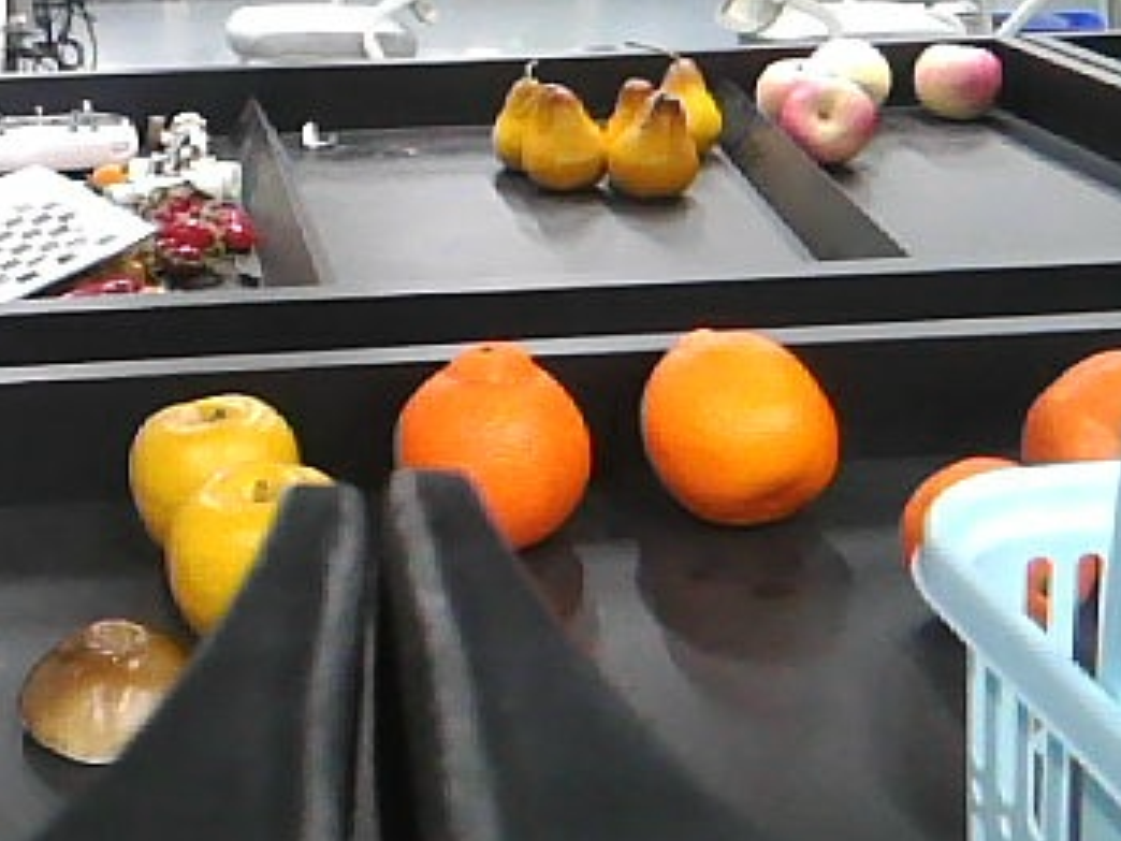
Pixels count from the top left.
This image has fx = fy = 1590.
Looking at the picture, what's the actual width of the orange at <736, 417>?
8.9 centimetres

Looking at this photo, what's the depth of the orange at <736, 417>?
73.7 centimetres

